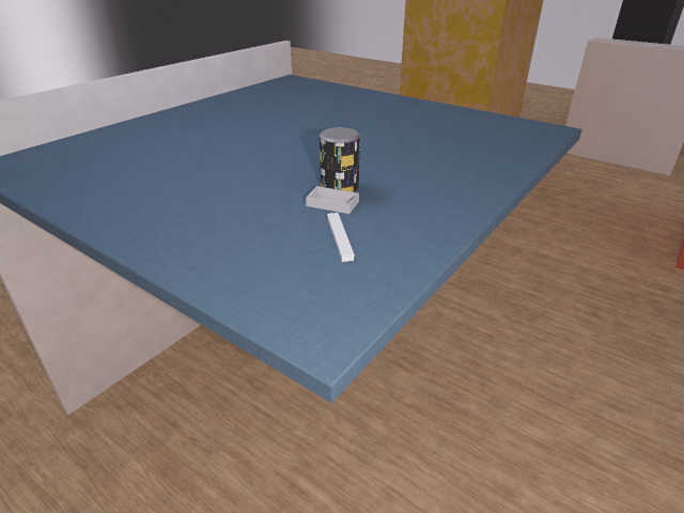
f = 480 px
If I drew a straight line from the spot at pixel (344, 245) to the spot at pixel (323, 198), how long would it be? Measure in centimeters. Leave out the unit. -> 18.2
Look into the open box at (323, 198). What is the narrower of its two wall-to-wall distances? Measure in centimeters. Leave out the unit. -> 4.5
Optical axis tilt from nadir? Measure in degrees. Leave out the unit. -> 57
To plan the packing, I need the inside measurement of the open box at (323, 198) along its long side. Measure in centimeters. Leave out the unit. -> 7.8
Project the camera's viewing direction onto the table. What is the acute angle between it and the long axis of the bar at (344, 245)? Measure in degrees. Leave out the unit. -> 11
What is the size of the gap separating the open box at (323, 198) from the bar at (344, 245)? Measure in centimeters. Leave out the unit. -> 2.2
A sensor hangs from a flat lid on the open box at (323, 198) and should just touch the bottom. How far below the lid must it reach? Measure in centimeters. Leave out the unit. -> 1.4
